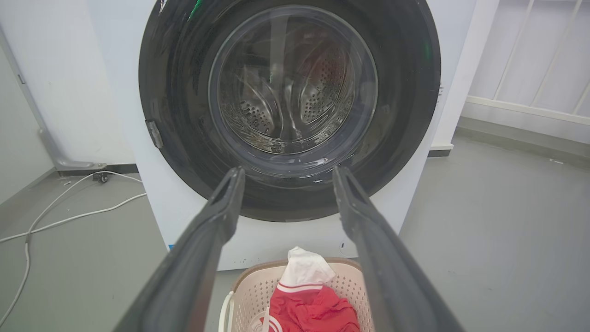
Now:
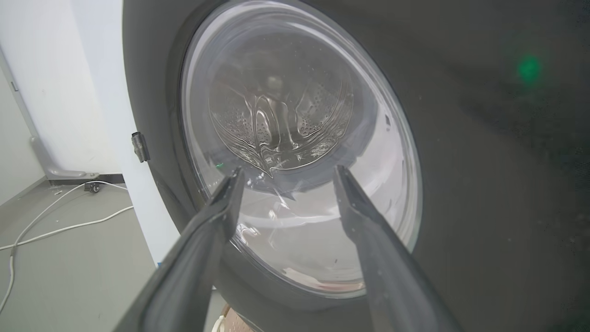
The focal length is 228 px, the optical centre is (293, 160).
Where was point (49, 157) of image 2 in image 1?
[57, 149]
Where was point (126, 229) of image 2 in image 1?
[135, 216]
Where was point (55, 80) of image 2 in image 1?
[61, 72]
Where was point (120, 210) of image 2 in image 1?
[129, 198]
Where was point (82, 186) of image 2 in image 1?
[90, 176]
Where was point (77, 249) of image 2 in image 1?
[90, 236]
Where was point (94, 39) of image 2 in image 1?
[107, 29]
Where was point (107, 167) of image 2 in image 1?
[114, 158]
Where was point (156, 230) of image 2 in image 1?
[168, 214]
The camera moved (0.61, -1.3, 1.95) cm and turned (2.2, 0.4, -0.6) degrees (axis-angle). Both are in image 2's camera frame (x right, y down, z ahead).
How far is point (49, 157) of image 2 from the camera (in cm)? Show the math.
Same point in image 1: (57, 149)
Lens distortion: too large to triangulate
Depth ~ 96.1 cm
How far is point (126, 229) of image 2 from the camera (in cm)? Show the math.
Same point in image 1: (135, 216)
Lens distortion: small
Corrected for the turn = (135, 216) rotated by (-2.2, -0.4, 0.6) degrees = (130, 224)
Shift in y = 224 - 229 = -5 px, too small to triangulate
Depth ~ 80.6 cm
